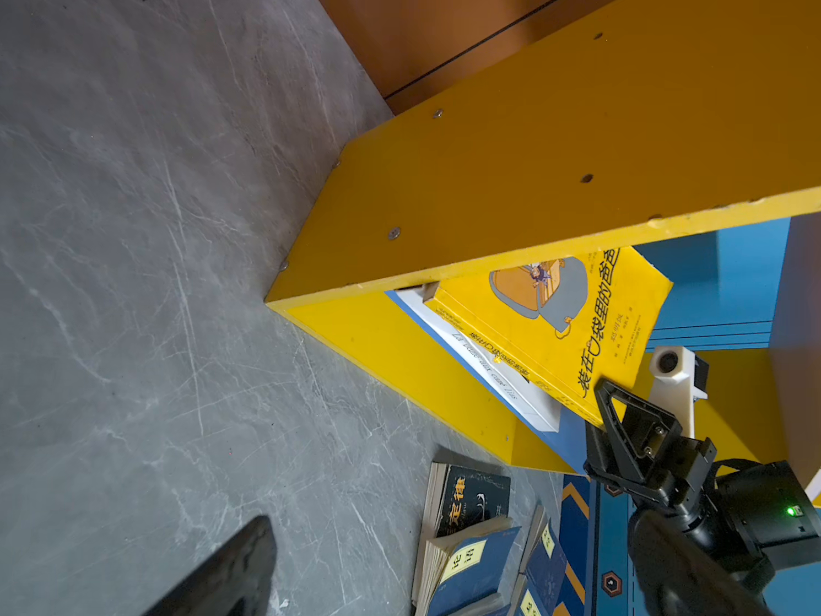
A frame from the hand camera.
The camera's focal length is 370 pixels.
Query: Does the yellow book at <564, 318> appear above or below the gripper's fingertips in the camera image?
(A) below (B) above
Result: B
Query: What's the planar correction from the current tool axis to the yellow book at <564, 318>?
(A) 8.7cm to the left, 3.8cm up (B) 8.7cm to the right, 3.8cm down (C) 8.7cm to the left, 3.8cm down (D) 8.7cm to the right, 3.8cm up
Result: B
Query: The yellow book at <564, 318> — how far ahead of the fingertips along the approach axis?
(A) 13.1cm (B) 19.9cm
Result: B
